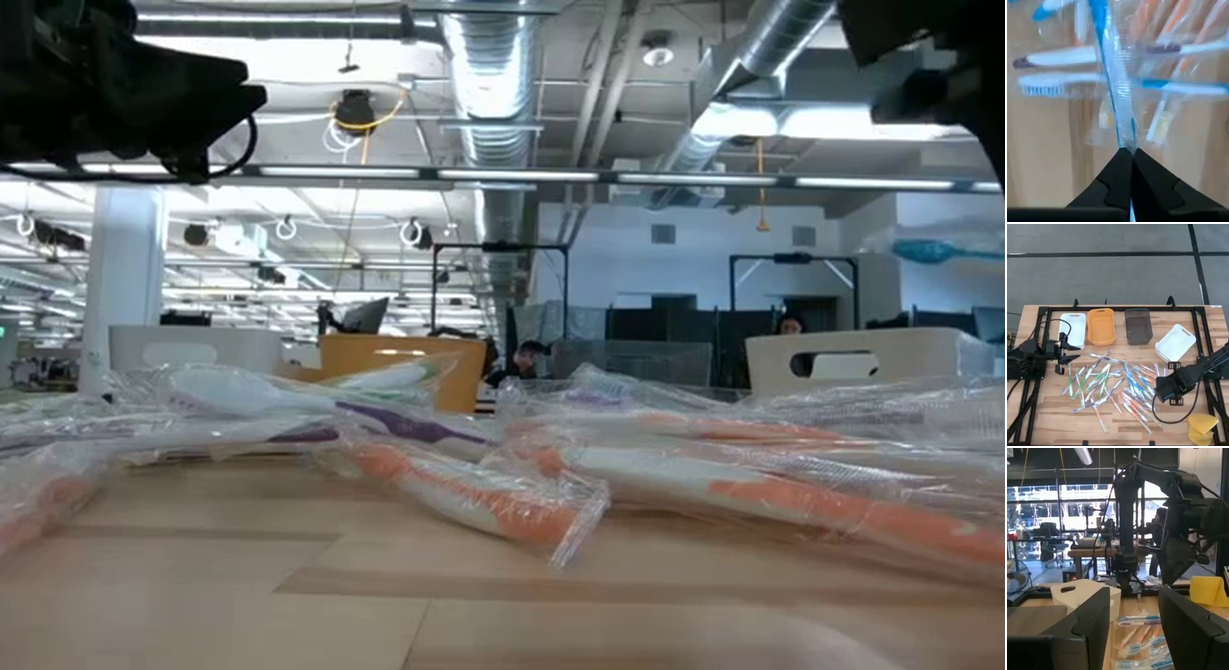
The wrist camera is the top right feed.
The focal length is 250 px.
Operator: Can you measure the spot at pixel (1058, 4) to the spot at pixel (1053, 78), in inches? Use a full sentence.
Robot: The Euclidean distance from the spot at pixel (1058, 4) to the spot at pixel (1053, 78) measures 2.1 inches.
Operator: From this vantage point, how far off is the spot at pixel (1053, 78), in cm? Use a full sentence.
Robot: The spot at pixel (1053, 78) lies at roughly 19.1 centimeters from the camera.
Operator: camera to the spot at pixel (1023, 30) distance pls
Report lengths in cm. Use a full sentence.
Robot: The spot at pixel (1023, 30) sits 17.5 centimeters from the camera.
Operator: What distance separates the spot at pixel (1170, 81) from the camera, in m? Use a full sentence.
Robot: The distance between the lens and the spot at pixel (1170, 81) is 0.212 meters.
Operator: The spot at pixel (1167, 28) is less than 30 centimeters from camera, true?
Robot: Yes
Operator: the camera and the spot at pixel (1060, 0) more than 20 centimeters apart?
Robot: No
